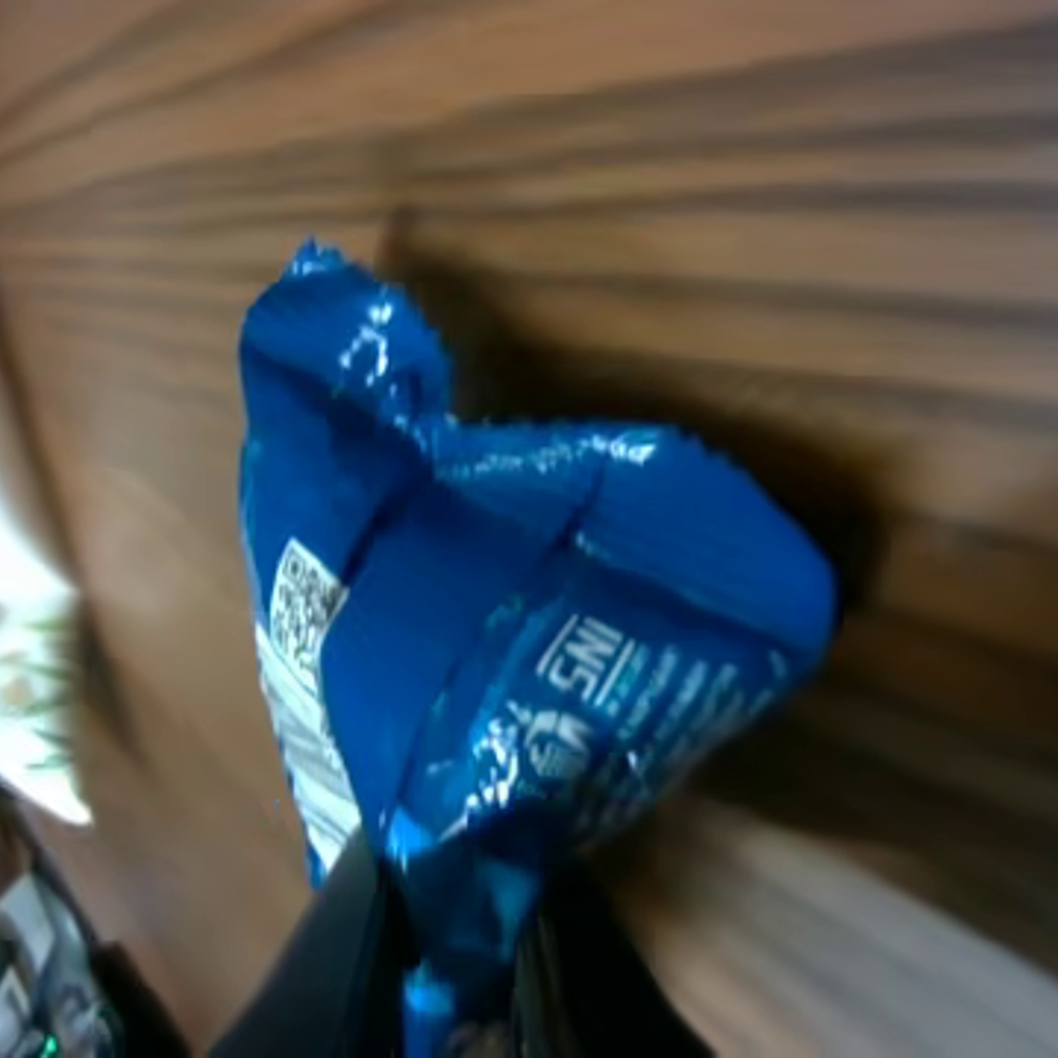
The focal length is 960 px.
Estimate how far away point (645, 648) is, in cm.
7.1
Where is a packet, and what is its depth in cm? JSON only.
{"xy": [498, 677], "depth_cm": 7.3}
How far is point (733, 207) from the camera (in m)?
0.07
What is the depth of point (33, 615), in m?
0.27
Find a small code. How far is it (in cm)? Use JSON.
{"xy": [298, 601], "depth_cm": 8.5}
